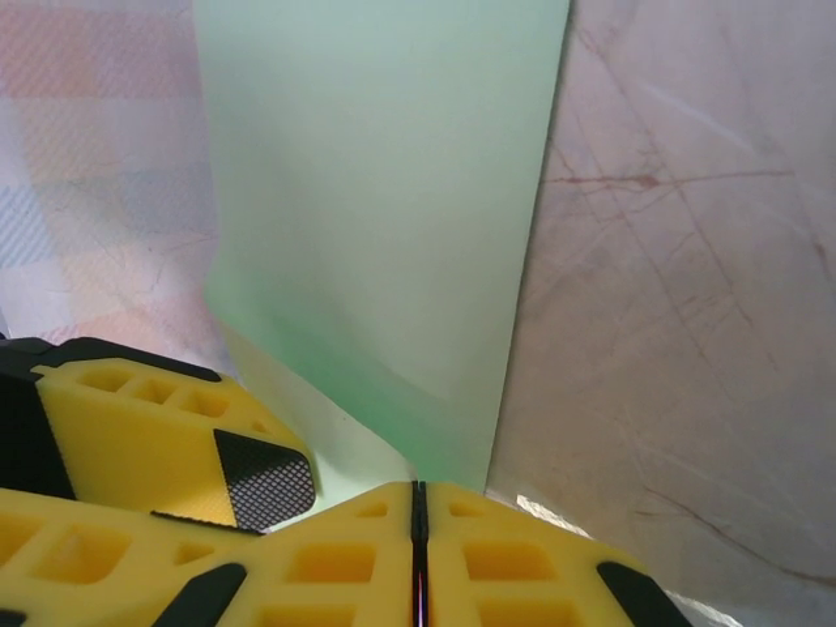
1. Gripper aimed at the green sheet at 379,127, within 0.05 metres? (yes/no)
No.
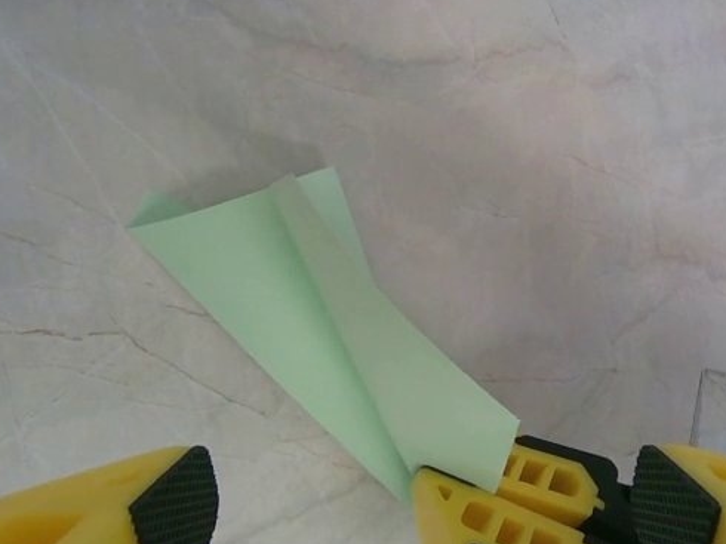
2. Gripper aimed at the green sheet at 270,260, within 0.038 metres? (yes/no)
No.
